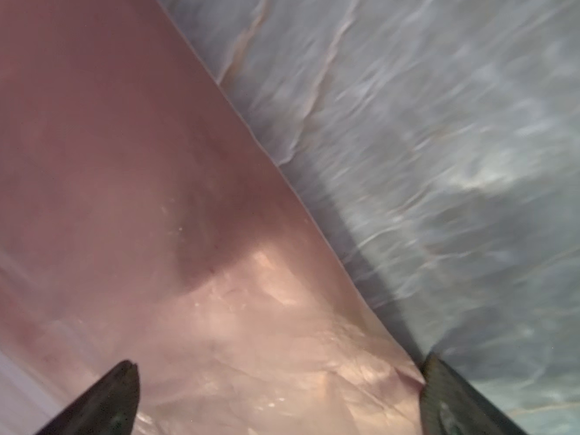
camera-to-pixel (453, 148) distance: 68 mm
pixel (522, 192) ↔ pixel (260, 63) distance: 67 mm
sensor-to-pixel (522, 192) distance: 69 mm
